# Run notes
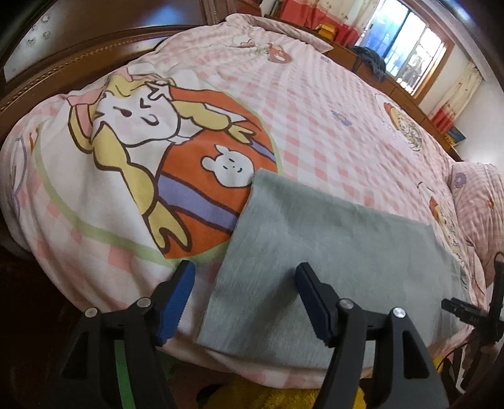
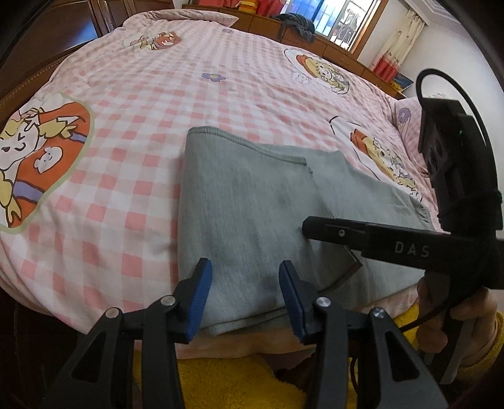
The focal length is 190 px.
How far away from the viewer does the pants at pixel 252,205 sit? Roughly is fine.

15 cm

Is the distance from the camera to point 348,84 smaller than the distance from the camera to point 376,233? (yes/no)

no

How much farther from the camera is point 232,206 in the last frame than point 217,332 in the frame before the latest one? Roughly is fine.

5 cm

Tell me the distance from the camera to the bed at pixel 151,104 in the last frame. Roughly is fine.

22 cm

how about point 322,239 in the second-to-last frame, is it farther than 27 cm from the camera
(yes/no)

no

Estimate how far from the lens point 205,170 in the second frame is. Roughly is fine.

14 cm

